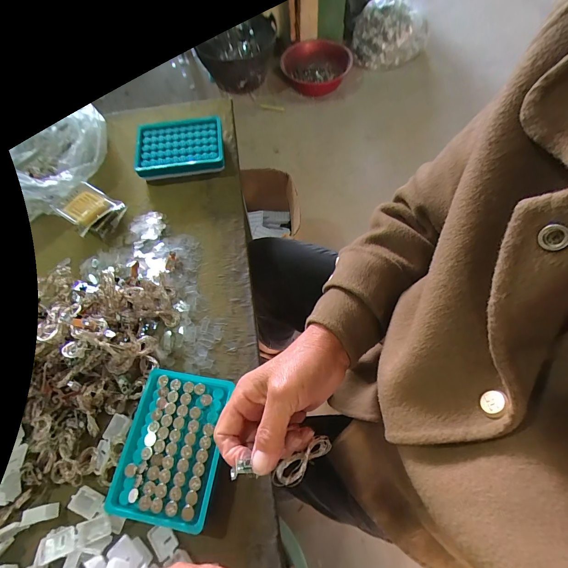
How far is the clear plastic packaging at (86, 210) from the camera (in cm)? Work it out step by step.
Edges: (71, 193), (114, 230)
Actual span ≈ 8.0 cm
Span in pixels = √((114 − 71)² + (230 − 193)²) = 57 px
Focal length ≈ 310 px
Depth = focal length × actual span / span in pixels = 310 × 8.0 / 57 = 43.5 cm
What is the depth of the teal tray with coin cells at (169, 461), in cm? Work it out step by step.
Edges: (187, 373), (151, 524)
Actual span ≈ 15.6 cm
Span in pixels = √((187 − 151)² + (524 − 373)²) = 155 px
Depth = focal length × actual span / span in pixels = 310 × 15.6 / 155 = 31.2 cm
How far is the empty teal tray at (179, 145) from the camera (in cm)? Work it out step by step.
Edges: (135, 154), (223, 143)
Actual span ≈ 13.9 cm
Span in pixels = √((223 − 135)² + (154 − 143)²) = 89 px
Depth = focal length × actual span / span in pixels = 310 × 13.9 / 89 = 48.4 cm
